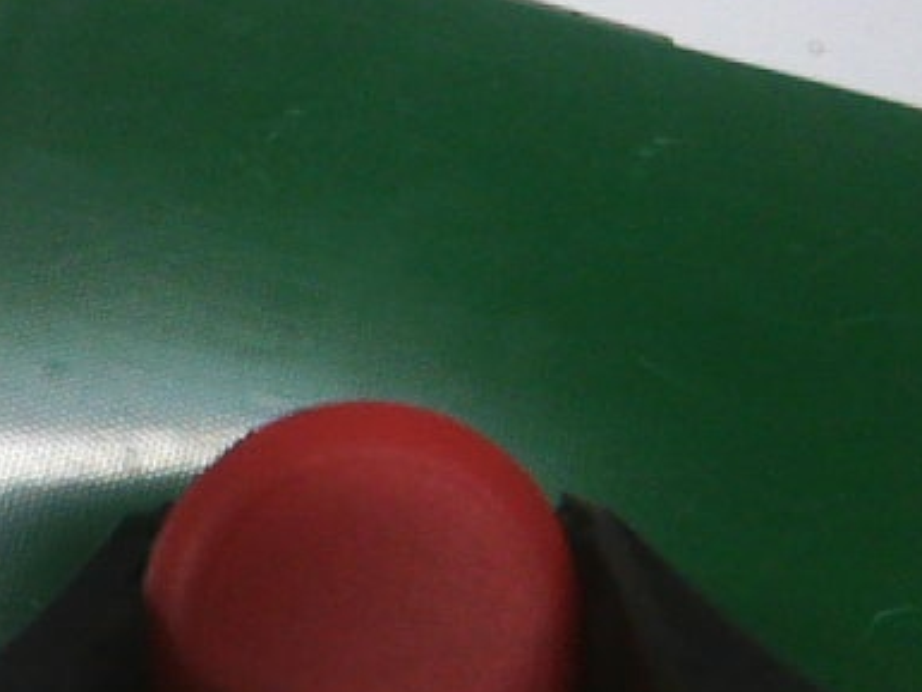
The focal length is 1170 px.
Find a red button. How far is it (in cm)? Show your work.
Position in the image: (365, 599)
Endpoints: (153, 657), (576, 627)
Size in pixels = sqrt((576 - 153)^2 + (657 - 627)^2) = 424 px
Actual size ≈ 3.8 cm
Distance from the camera = focal length * actual size / size in pixels = 1170 * 3.8 / 424 = 10.5 cm
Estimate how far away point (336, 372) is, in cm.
17.5
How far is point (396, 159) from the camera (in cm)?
18.3
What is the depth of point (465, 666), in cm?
10.5
